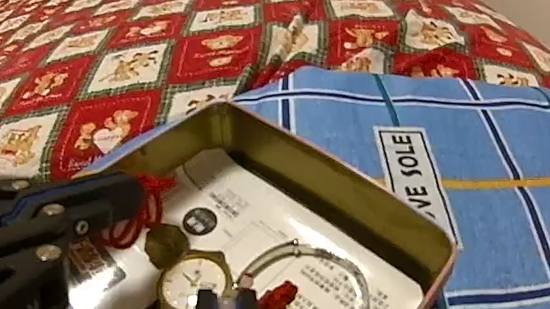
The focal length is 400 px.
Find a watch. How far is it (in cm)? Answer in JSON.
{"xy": [198, 270], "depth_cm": 18.3}
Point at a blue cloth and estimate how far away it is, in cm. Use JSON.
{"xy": [541, 203], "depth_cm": 18.7}
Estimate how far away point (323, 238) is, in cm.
19.6
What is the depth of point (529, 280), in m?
0.161
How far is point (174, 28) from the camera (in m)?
0.439
